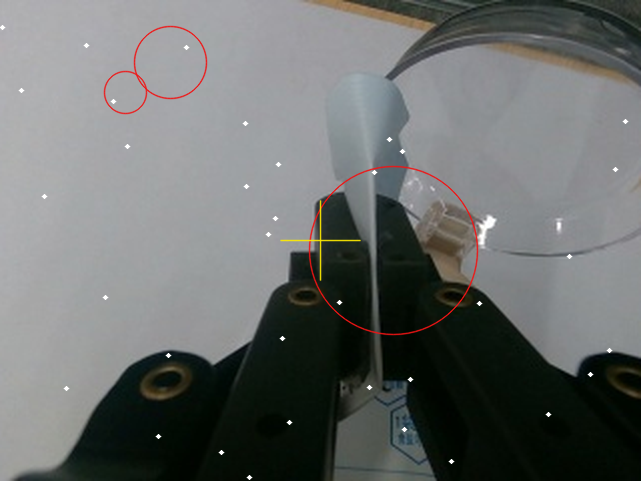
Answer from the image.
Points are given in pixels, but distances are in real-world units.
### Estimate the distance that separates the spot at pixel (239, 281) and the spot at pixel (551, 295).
18.5 cm.

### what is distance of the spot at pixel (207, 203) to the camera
27.3 cm.

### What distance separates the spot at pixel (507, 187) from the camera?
13.3 cm.

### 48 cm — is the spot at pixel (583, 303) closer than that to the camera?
Yes.

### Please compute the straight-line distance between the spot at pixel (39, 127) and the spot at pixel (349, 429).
27.6 cm.

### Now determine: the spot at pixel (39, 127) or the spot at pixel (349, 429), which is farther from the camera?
The spot at pixel (39, 127).

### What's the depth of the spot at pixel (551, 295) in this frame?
25.4 cm.

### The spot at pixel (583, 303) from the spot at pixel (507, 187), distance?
16.3 cm.

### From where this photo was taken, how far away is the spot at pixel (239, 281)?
25.8 cm.

